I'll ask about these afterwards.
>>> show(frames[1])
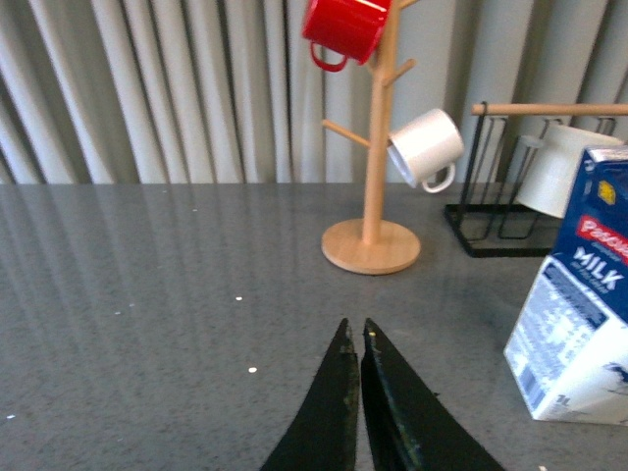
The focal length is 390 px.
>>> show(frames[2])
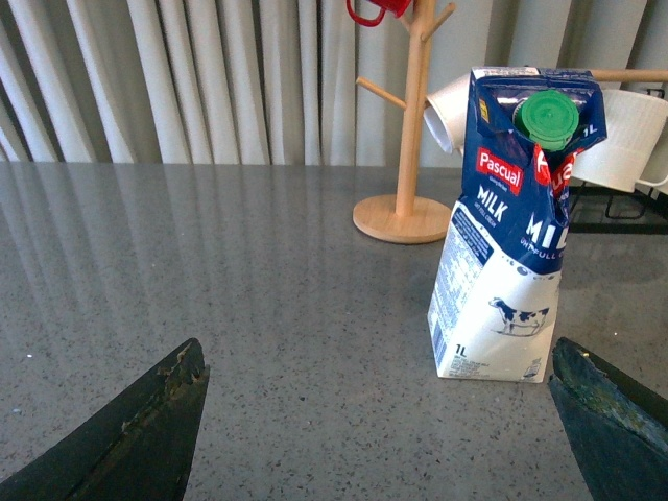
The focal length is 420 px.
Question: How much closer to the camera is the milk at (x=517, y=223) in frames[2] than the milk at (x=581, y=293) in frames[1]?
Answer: 4.1 centimeters

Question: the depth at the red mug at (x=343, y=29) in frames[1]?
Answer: 35.4 centimeters

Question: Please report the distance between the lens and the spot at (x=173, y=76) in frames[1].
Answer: 61.3 centimeters

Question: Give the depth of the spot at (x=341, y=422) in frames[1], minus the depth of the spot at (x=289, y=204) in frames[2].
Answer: -50.8 centimeters

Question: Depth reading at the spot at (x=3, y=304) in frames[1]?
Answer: 41.9 centimeters

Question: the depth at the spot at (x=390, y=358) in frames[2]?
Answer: 31.6 centimeters

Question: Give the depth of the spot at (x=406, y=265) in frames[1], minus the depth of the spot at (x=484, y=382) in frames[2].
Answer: 17.6 centimeters

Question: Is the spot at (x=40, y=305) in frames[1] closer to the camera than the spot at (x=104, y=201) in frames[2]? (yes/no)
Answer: yes

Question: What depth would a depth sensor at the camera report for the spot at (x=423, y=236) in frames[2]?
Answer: 46.9 centimeters

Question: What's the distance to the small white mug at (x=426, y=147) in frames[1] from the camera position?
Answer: 42.7 centimeters

